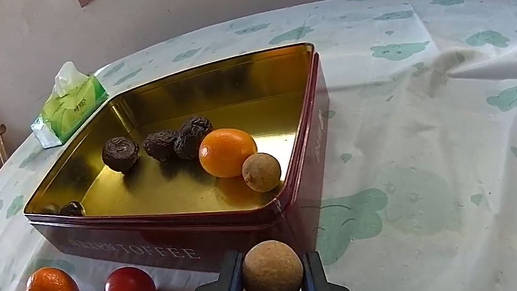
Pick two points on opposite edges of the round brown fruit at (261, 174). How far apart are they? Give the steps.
True size: about 2.4 cm
Endpoints: (261, 152), (261, 192)
Apparent size = 192 - 152 = 40 px
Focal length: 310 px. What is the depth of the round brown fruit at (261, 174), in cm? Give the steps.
Distance = focal length * true size / apparent size = 310 * 2.4 / 40 = 18.6 cm
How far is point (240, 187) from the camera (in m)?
0.208
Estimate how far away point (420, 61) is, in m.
0.238
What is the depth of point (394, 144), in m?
0.188
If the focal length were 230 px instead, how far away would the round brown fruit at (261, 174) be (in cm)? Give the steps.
Distance = focal length * true size / apparent size = 230 * 2.4 / 40 = 13.8 cm
